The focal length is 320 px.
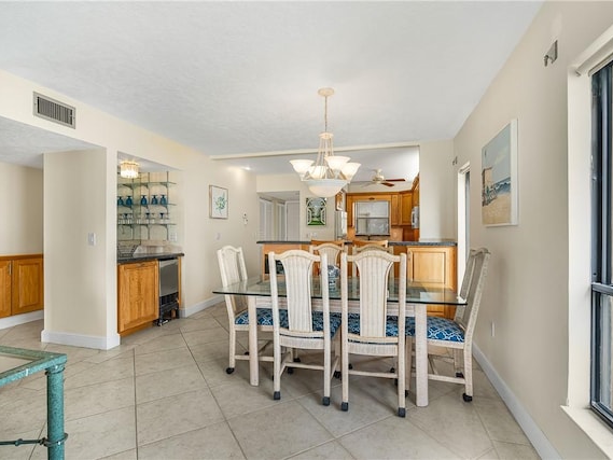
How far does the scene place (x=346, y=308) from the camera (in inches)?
85.3

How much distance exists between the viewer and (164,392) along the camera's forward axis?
2433mm

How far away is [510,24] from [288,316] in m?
2.33

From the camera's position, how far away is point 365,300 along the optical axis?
212 centimetres

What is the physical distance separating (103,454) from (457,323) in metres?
2.44

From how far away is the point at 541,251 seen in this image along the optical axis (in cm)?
174

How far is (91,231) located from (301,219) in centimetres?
425

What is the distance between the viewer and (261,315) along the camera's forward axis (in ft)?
8.84

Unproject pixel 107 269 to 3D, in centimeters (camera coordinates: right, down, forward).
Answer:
(-211, 42, 339)

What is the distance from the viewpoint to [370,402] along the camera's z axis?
2261 mm

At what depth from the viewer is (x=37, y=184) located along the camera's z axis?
4.70m

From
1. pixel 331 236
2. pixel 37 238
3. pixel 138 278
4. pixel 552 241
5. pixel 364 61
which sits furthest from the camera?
pixel 331 236

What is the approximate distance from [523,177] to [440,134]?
2281 mm

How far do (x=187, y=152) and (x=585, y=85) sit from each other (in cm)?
446

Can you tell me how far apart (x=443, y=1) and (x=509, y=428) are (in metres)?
2.49

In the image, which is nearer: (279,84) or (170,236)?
(279,84)

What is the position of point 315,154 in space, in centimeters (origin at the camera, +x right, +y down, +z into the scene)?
(13, -116, 493)

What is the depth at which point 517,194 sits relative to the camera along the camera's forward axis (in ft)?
6.73

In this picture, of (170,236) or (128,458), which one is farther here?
(170,236)

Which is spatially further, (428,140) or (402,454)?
(428,140)

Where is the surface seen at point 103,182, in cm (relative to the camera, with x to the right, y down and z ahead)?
(-213, -50, 337)

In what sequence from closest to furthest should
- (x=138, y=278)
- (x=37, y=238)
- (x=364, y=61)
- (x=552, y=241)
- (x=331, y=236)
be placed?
(x=552, y=241), (x=364, y=61), (x=138, y=278), (x=37, y=238), (x=331, y=236)

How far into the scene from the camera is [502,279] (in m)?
2.36
